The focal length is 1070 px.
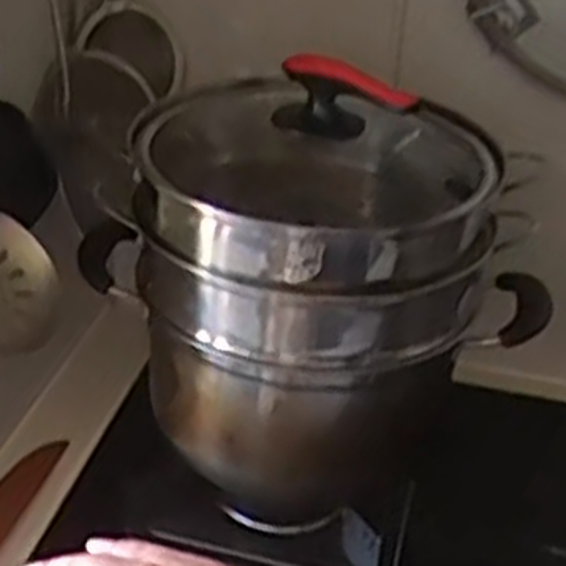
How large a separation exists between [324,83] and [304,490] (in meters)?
0.277

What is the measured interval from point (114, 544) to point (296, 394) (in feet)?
0.977

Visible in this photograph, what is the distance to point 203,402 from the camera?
71.8 centimetres

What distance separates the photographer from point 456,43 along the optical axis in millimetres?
911

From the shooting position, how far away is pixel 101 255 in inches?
30.59

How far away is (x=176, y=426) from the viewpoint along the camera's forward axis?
746mm

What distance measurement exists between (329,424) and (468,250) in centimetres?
15.1

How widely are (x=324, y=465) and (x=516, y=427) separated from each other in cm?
33.6

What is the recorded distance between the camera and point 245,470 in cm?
73.6

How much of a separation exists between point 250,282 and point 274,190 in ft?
0.434

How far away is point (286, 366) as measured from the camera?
2.243ft

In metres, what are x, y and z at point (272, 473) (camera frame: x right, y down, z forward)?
(-0.007, 0.129, 0.732)

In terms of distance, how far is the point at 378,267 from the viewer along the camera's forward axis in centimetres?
63.9

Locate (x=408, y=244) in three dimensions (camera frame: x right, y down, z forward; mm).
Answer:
(78, -24, 676)

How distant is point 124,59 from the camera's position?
920mm

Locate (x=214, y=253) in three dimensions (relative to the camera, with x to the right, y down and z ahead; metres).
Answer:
(-0.043, -0.018, 0.661)

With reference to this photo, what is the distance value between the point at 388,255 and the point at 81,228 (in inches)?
10.68

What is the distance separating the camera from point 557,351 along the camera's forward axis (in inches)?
41.09
